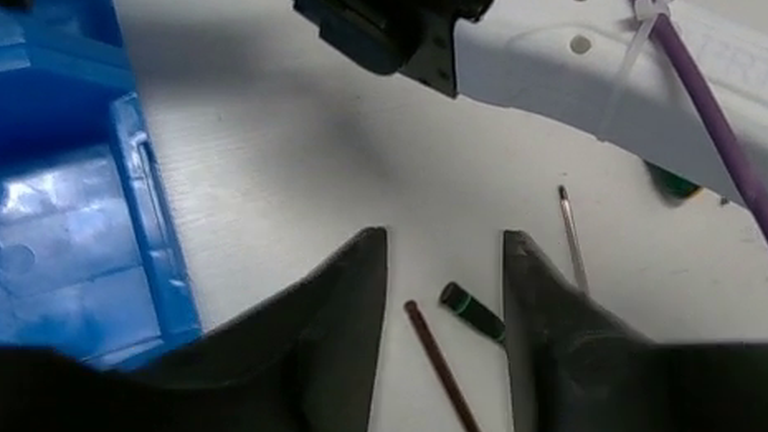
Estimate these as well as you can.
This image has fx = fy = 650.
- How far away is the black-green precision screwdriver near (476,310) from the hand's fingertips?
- 0.293 meters
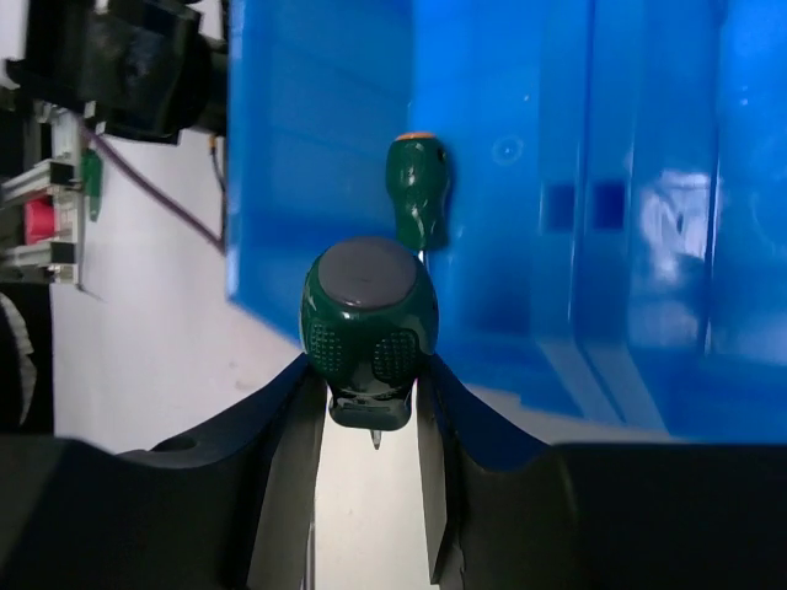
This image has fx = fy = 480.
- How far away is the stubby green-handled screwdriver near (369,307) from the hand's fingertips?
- 0.047 meters
